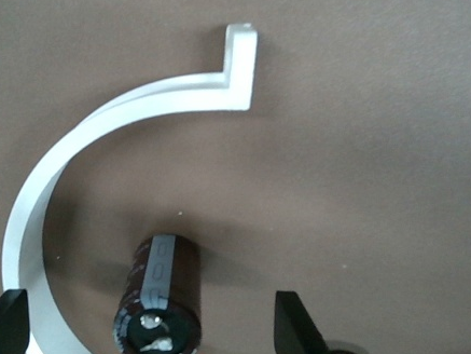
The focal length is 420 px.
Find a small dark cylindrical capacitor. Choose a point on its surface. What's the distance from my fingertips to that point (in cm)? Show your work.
Where the fingertips would meet: pixel (151, 315), depth ≈ 16.4 cm
Small dark cylindrical capacitor: pixel (156, 330), depth ≈ 13.8 cm
Forward = object depth - fingertip depth = 13.8 - 16.4 = -2.6 cm
Right of the fingertips ≈ 0.3 cm
Down from the fingertips ≈ -0.5 cm
Total distance = √(forward² + right² + down²) = √((-2.6)² + 0.3² + (-0.5)²) = 2.7 cm
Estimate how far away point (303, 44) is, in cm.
14.8
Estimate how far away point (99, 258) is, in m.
0.177
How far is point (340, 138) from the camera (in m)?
0.157
